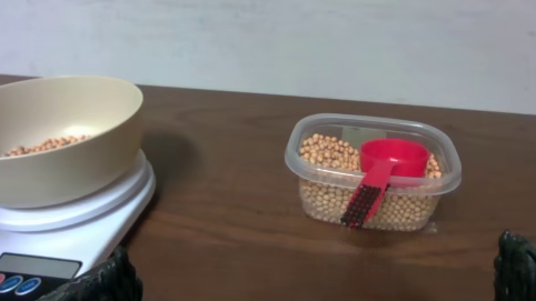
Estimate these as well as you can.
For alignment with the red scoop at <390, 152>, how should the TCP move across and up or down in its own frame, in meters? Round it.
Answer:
0.08 m right, 0.08 m down
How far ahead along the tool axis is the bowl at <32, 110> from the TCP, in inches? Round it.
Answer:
About 11 in
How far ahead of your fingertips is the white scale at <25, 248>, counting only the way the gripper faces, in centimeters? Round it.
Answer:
About 15 cm
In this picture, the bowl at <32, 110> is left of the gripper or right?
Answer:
Left
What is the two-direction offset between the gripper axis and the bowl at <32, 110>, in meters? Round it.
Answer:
0.28 m left, 0.04 m down
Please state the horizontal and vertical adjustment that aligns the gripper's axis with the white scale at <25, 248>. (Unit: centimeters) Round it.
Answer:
22 cm left, 12 cm down
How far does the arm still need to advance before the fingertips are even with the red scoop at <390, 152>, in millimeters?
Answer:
About 257 mm
